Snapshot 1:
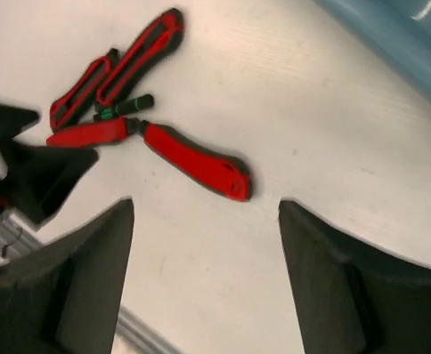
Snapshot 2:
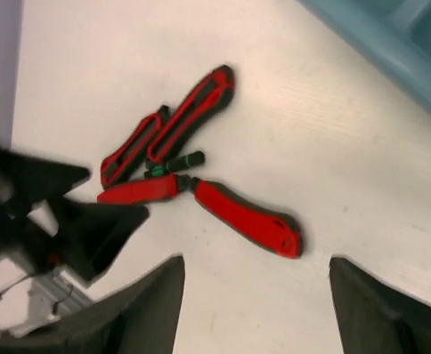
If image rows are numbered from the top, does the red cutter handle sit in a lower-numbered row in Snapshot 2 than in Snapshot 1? no
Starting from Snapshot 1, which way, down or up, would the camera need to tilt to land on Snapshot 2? up
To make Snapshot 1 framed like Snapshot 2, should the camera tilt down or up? up
